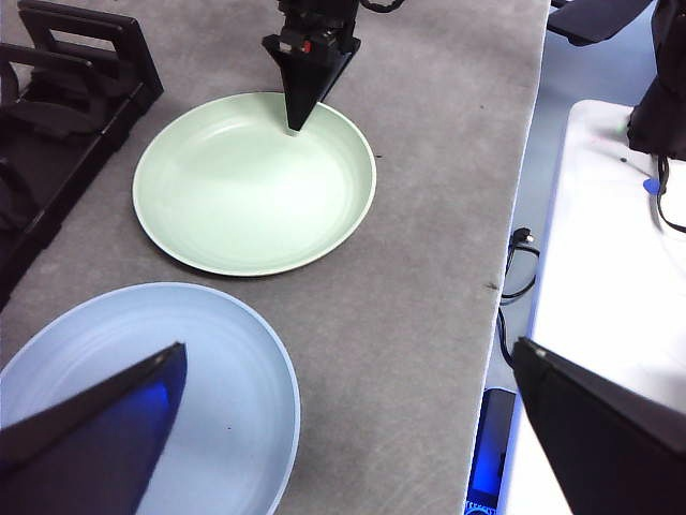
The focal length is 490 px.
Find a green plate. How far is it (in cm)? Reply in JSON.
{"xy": [236, 194], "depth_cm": 42.2}
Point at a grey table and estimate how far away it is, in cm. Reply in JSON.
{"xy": [429, 214], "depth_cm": 41.7}
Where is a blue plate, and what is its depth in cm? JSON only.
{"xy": [232, 370], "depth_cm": 33.6}
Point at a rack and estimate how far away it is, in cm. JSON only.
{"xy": [64, 97], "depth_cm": 46.0}
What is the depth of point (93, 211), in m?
0.413
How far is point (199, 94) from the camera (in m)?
0.491
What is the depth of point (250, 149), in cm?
45.2
